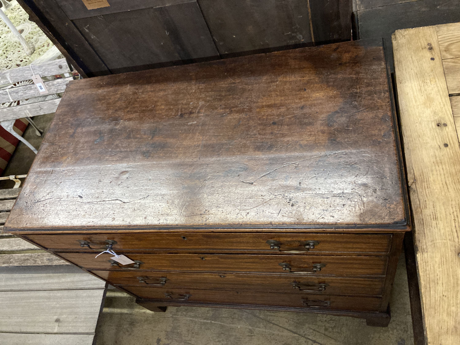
the brass drawer handle near 305,245 measured length (m):
0.12
the drawer front near 223,243 size along longest axis (m):
0.86
the mahogany chest of drawers longest dimension (m):
0.93
